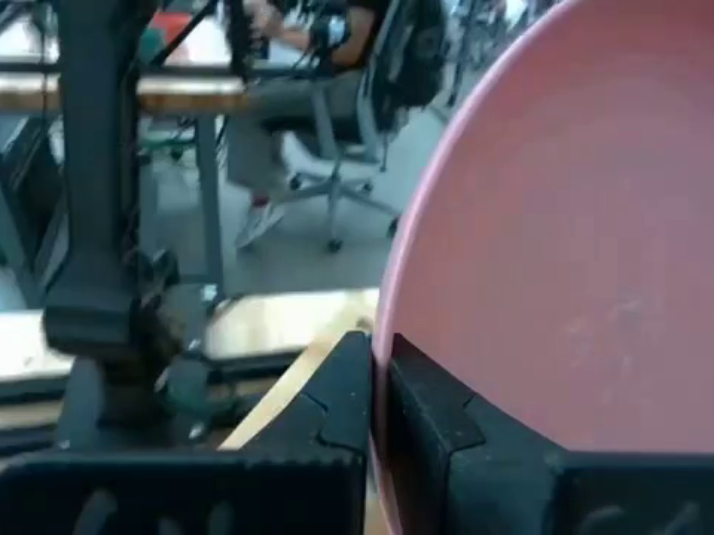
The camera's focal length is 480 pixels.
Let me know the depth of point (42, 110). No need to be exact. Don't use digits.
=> One hundred eighteen centimetres.
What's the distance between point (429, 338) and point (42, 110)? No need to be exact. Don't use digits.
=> One hundred forty centimetres.
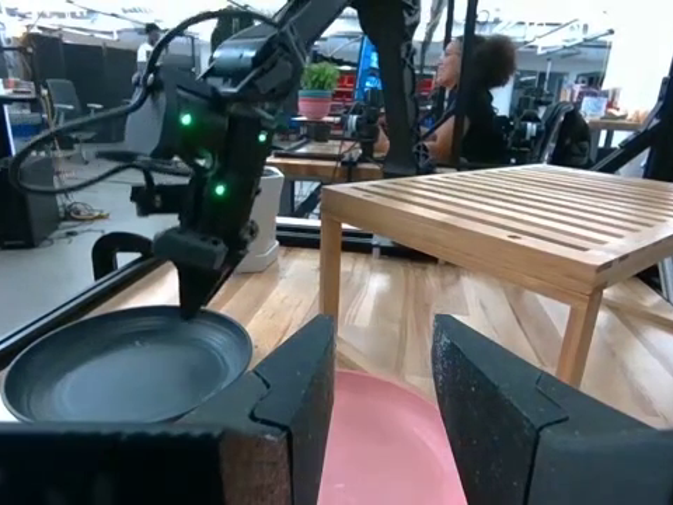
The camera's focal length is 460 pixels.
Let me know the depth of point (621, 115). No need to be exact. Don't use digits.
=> Four hundred twelve centimetres.
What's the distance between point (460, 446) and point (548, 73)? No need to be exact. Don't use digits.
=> Five hundred fourteen centimetres.
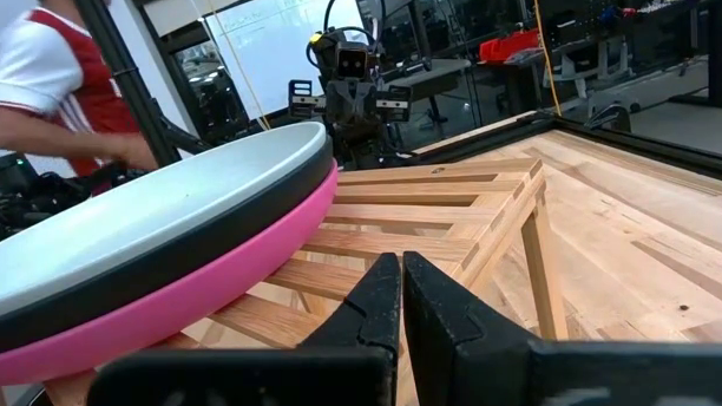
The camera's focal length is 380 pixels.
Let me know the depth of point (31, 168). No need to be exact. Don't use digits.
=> Seventy-one centimetres.
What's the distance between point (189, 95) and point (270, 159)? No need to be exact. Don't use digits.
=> Three hundred eighty-three centimetres.
